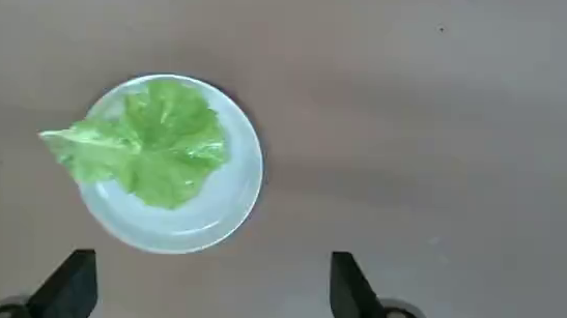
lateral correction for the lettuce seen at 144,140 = left
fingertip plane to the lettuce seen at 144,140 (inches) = 9.5
